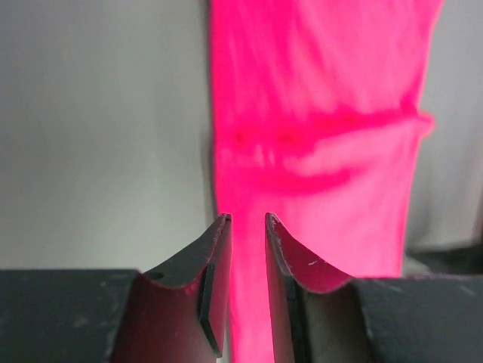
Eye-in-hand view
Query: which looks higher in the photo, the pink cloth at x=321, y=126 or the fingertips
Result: the pink cloth at x=321, y=126
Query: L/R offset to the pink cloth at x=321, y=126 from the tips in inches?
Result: right by 2.4
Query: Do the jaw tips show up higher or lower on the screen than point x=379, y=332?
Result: higher
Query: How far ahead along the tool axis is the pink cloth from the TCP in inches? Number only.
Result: 4.4
